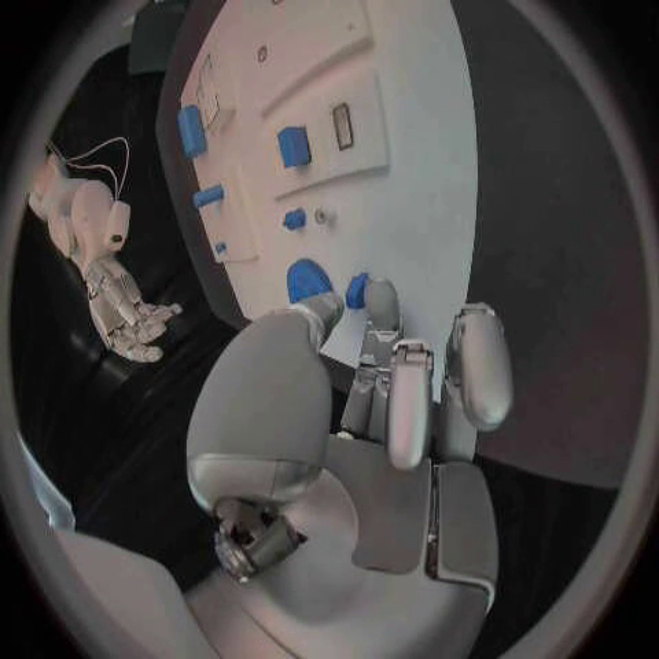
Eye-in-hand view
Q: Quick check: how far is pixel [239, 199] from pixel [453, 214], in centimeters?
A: ~22.4 centimetres
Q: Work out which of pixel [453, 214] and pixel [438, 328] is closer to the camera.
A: pixel [453, 214]
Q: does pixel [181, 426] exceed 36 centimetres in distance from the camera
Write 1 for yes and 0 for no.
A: 1
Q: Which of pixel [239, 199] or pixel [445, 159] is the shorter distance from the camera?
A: pixel [445, 159]
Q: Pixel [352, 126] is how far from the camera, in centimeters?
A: ~8.8 centimetres
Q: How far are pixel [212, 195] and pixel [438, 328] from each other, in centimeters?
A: ~27.1 centimetres
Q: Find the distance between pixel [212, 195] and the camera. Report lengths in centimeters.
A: ~17.9 centimetres
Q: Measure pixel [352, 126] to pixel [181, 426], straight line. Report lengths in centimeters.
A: ~102.1 centimetres
